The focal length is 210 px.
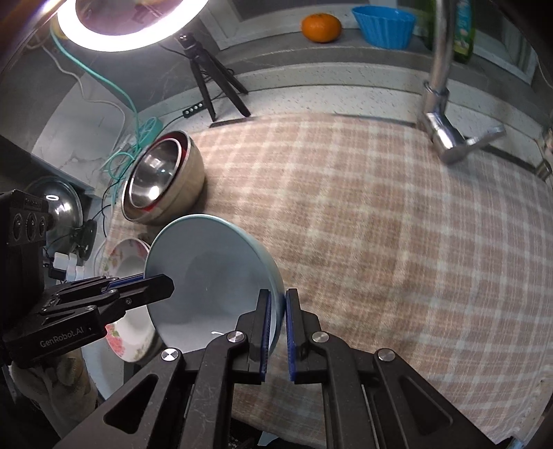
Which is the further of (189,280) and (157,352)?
(157,352)

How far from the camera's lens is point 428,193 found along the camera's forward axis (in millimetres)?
193

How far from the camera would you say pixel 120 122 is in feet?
1.57

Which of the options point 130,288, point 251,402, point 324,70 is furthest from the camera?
point 324,70

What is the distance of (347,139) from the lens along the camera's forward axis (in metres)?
0.24

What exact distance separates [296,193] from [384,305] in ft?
0.51

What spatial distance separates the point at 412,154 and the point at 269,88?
1.074ft

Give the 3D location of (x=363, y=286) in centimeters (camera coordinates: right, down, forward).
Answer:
(8.4, 4.6, 19.5)

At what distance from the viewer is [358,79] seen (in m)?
0.29

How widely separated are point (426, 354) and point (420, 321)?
39mm

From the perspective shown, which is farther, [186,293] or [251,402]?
[251,402]

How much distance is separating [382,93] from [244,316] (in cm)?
41.1

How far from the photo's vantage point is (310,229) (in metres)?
0.23

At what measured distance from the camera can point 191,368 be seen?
0.06 metres

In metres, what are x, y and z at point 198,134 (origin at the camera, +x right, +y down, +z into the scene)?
(-0.150, -0.200, 0.351)

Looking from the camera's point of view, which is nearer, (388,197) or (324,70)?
(388,197)

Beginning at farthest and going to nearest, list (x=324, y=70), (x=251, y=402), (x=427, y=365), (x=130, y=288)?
(x=324, y=70) > (x=251, y=402) > (x=427, y=365) > (x=130, y=288)

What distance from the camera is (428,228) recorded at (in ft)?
0.61

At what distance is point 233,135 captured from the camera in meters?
0.32

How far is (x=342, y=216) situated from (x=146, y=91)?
0.64 metres

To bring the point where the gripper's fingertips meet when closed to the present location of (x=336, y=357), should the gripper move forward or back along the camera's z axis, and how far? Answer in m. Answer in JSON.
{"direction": "back", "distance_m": 0.064}

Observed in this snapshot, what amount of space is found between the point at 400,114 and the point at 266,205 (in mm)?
272

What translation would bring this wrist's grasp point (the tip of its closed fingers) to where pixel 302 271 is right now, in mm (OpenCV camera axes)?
(25, -3, 90)

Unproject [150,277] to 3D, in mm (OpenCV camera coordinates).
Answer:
(-100, 29, 144)

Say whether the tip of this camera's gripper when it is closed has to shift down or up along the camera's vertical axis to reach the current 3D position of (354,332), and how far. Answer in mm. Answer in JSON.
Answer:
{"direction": "down", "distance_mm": 55}

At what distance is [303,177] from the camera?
0.811 feet

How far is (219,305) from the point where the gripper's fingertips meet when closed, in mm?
57
